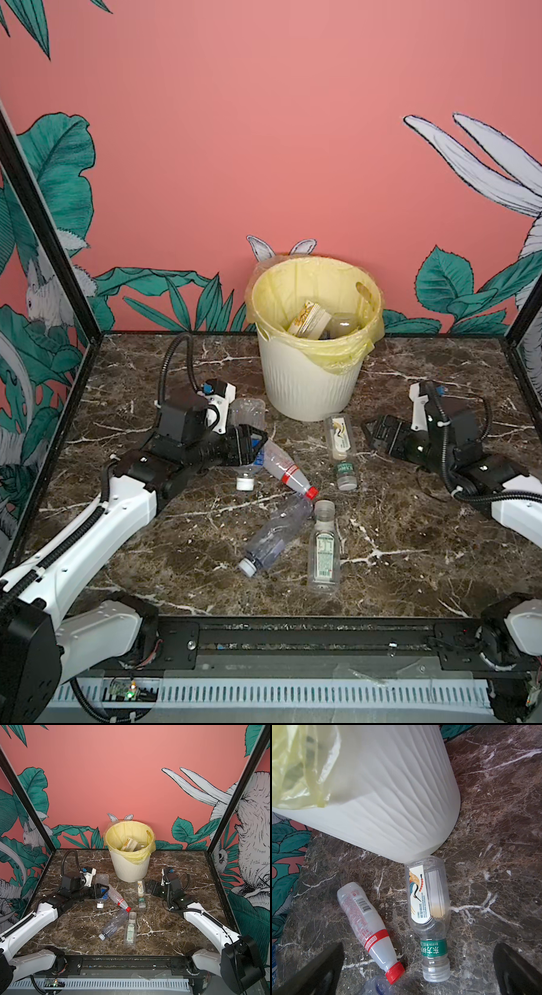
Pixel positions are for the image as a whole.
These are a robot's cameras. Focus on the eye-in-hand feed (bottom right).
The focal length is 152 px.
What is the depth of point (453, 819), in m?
0.28
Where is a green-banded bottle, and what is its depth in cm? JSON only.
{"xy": [428, 902], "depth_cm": 21.4}
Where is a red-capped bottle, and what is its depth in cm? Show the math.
Location: (365, 919)
Edges: (346, 884), (396, 980)
Size in the image = sqrt((396 - 346)**2 + (980 - 884)**2) = 108 px
Physical size ~ 20.1 cm
Depth = focal length * physical size / size in the image = 152 * 20.1 / 108 = 28.3 cm
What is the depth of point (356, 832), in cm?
20.0
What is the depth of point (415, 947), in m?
0.27
